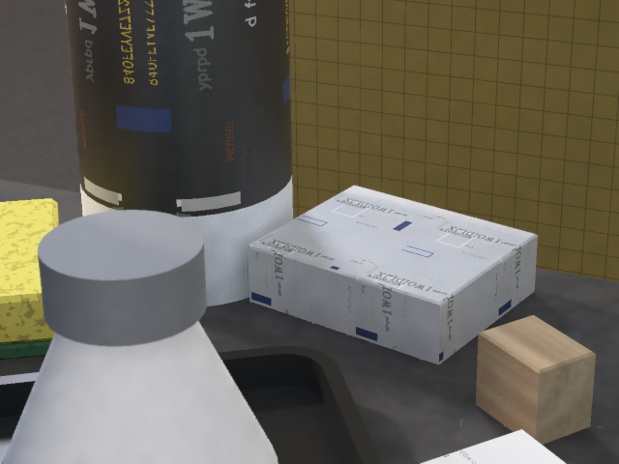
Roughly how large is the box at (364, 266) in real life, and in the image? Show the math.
Physical size ~ 10.4 cm
Opposite edges: (260, 238), (514, 307)
Apparent size = sqrt((514 - 260)**2 + (307 - 238)**2) = 263 px
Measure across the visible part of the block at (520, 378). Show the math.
Physical size ~ 4.1 cm
Opposite edges: (477, 377), (593, 382)
Apparent size = sqrt((593 - 477)**2 + (382 - 377)**2) = 116 px
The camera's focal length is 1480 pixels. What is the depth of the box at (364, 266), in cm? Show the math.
Depth = focal length * physical size / apparent size = 1480 * 10.4 / 263 = 58.5 cm
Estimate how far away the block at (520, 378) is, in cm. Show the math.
Depth = focal length * physical size / apparent size = 1480 * 4.1 / 116 = 52.3 cm
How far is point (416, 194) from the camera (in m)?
1.026
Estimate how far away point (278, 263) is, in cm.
58.1
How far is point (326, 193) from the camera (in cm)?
105.5
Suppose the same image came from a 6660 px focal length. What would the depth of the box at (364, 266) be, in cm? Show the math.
Depth = focal length * physical size / apparent size = 6660 * 10.4 / 263 = 263.4 cm
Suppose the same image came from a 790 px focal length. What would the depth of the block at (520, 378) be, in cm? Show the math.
Depth = focal length * physical size / apparent size = 790 * 4.1 / 116 = 27.9 cm
